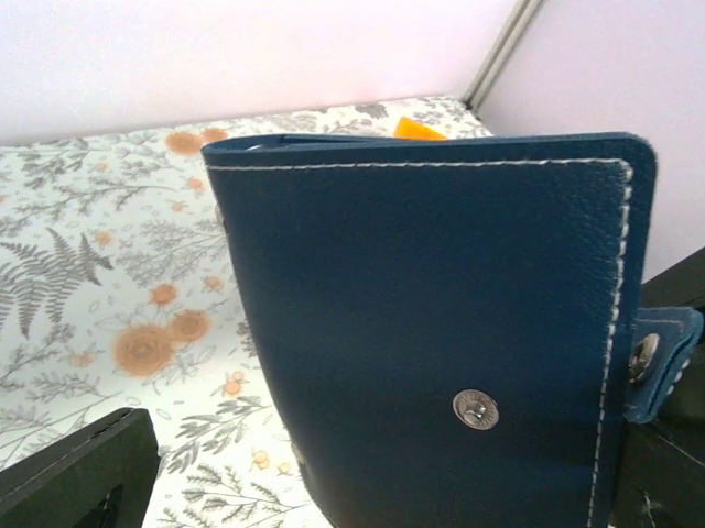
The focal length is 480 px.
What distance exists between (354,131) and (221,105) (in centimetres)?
18.5

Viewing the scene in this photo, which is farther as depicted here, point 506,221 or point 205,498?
point 205,498

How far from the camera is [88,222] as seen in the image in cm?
44.9

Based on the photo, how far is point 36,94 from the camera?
0.459m

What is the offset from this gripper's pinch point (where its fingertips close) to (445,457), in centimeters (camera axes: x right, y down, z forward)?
(1.4, 0.6, 0.4)

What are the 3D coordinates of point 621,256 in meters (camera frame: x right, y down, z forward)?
(0.040, -0.001, 0.069)

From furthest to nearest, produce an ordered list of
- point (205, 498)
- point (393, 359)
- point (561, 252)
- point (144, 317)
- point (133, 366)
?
1. point (144, 317)
2. point (133, 366)
3. point (205, 498)
4. point (393, 359)
5. point (561, 252)

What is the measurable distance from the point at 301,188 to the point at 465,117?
794mm

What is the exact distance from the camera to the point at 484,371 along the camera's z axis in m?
0.085

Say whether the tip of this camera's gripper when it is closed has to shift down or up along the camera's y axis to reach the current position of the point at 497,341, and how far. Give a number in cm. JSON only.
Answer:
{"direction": "up", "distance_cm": 2.1}

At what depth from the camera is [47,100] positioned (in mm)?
469

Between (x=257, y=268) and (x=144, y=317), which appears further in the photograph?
(x=144, y=317)

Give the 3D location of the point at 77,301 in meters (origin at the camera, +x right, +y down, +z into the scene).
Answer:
(-0.226, 0.031, 0.399)

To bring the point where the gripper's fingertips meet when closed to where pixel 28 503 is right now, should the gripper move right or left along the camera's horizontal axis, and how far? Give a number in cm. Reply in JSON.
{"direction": "left", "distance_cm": 4.8}

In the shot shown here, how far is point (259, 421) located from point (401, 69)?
22.24 inches

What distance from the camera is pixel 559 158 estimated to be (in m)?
0.066

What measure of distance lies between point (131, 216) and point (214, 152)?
419 mm

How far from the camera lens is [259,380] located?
407 mm

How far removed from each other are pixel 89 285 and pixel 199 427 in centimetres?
15.7

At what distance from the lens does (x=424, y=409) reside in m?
0.095

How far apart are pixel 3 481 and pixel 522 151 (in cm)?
8.4

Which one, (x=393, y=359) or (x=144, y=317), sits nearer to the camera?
(x=393, y=359)

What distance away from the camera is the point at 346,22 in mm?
597

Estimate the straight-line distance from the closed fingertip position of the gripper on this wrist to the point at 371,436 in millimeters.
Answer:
12

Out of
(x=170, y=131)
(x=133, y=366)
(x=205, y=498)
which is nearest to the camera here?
(x=205, y=498)

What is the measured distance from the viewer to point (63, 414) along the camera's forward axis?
1.132 feet

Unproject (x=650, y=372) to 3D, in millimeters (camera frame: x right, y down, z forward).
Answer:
(51, 19, 80)
